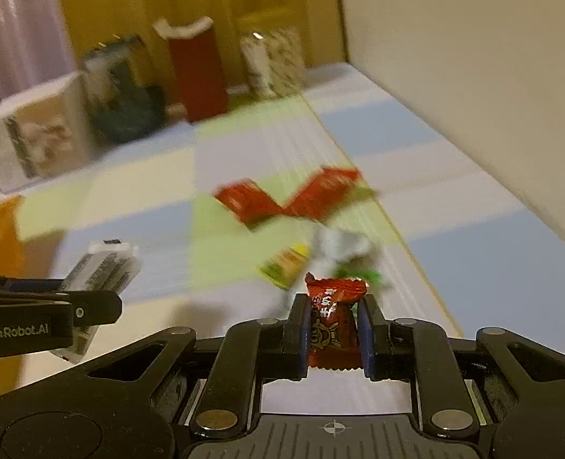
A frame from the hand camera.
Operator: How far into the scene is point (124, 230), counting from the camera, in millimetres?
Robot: 414 mm
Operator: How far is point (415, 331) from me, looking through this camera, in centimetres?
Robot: 8.9 cm
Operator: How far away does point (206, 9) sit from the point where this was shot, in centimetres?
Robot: 62.3 cm
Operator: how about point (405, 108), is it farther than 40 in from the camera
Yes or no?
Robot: no
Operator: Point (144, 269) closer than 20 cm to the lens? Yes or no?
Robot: no
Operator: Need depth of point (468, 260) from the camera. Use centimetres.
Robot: 27.6 cm
